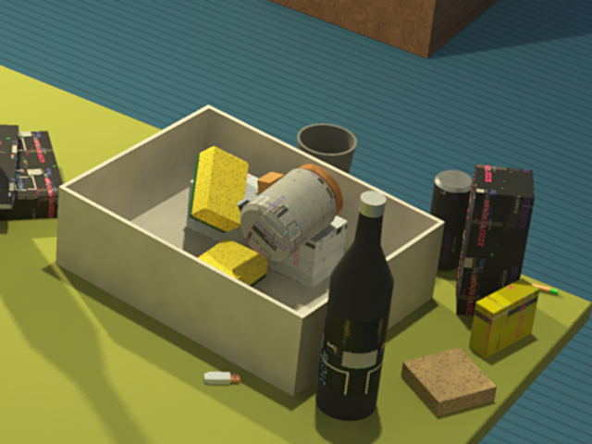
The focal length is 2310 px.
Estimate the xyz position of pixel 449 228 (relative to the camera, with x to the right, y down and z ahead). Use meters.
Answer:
(0.203, 0.008, 3.067)

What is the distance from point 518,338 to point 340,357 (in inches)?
12.62

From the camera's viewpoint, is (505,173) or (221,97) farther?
(221,97)

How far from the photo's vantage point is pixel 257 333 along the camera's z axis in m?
2.848

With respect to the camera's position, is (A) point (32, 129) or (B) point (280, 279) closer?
(B) point (280, 279)

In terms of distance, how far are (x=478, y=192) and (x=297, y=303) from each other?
28.4 cm

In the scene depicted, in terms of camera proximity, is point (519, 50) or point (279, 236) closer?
point (279, 236)

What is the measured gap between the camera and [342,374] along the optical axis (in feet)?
9.135

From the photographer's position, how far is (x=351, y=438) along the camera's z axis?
2.794 metres

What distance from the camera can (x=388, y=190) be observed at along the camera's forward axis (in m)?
4.890

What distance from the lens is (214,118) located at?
10.428 ft

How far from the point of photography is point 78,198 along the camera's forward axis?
2961mm

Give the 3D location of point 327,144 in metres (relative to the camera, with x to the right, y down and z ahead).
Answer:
(0.044, -0.107, 3.191)

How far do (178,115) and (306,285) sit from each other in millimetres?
2065

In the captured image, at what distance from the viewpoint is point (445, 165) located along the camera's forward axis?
4.996 meters

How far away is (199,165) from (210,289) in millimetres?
259

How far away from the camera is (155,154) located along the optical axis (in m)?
3.118

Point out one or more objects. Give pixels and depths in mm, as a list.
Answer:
- bottle (356, 320): 2738 mm
